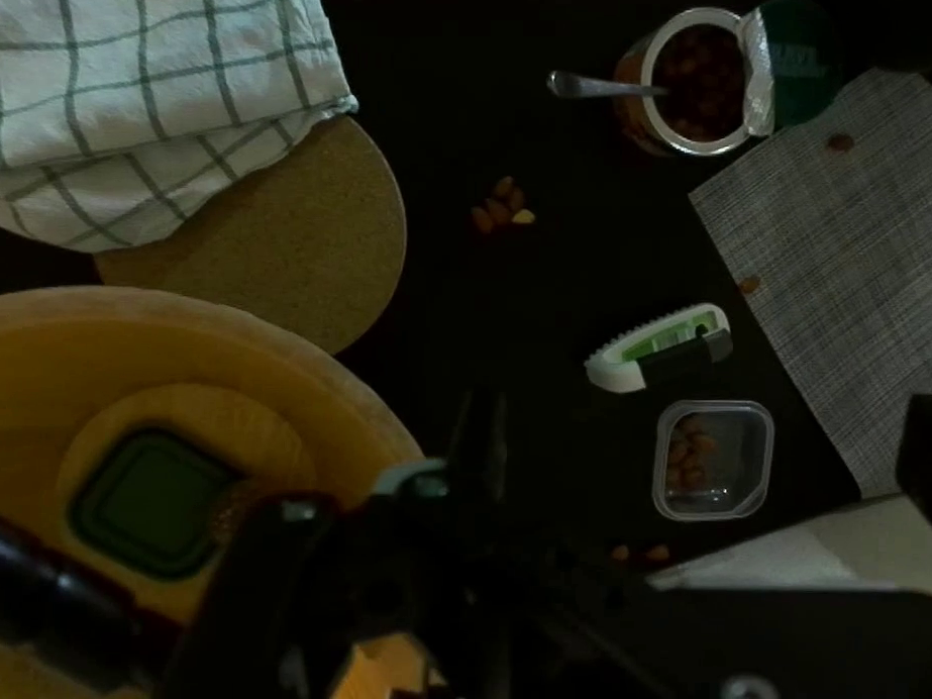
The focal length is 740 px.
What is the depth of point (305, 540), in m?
0.099
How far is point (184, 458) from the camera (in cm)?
46.2
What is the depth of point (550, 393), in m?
0.531
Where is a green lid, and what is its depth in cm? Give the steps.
Position in the image: (148, 495)
Edges: (121, 563), (190, 444)
Span in pixels = √((190 - 121)² + (563 - 444)²) = 138 px
Actual span ≈ 8.8 cm
Distance = focal length × actual span / span in pixels = 740 × 8.8 / 138 = 47.2 cm
